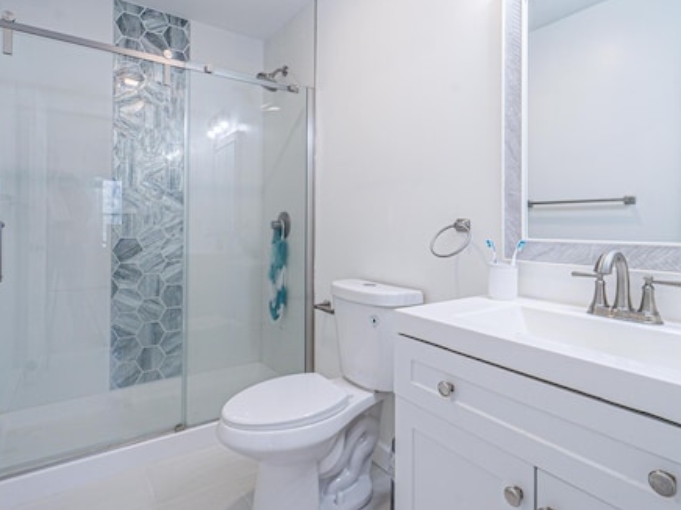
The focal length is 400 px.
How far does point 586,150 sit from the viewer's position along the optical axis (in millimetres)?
1159

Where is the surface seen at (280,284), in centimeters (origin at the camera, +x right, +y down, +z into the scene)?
(-37, 17, 249)

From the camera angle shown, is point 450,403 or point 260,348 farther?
point 260,348

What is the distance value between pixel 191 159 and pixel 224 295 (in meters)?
0.81

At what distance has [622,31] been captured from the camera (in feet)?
3.49

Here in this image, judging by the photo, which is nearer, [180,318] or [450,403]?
[450,403]

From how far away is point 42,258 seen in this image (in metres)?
2.04

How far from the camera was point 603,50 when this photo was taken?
3.63ft

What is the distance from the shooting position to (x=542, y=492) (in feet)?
2.55

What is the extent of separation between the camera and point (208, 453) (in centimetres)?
200

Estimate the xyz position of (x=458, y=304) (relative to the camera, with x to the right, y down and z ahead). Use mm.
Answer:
(341, 140, 1176)

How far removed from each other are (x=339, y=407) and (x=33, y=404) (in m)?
1.56

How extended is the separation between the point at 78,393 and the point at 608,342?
7.80 ft

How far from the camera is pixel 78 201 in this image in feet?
6.89

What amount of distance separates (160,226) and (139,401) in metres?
0.96

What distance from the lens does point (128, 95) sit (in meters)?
2.24

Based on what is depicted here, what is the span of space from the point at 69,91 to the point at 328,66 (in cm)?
138

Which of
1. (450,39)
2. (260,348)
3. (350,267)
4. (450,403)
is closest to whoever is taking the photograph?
(450,403)

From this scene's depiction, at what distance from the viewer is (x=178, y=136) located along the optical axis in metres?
2.23

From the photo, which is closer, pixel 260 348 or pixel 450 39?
pixel 450 39

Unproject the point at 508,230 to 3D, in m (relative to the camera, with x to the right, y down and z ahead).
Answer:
(0.54, -0.09, 1.30)

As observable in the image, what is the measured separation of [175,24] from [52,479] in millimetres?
2511

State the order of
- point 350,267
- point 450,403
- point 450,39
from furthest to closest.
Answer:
point 350,267 > point 450,39 > point 450,403
